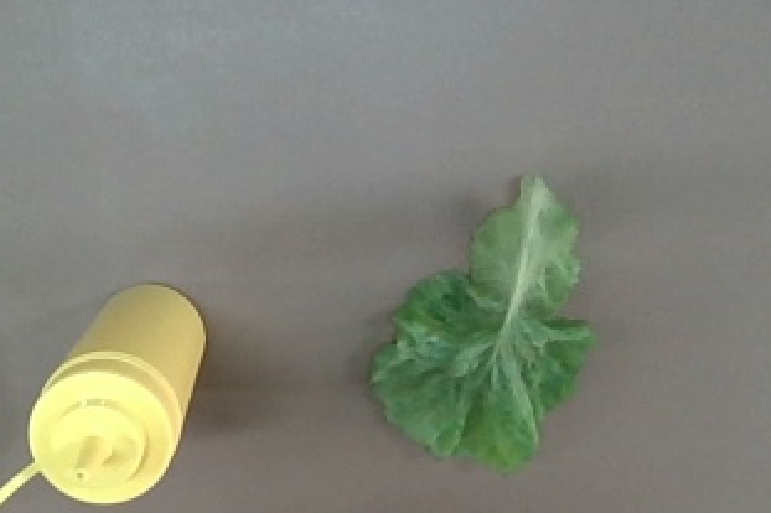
If the goal is to get the yellow squeeze bottle at column 110, row 407 farther from the photo's vertical midline, should I tap its right or left side?
Answer:
right
If the yellow squeeze bottle at column 110, row 407 tows the green lettuce leaf behind it, which way is the pair heading in the image, right or left?
Answer:
left
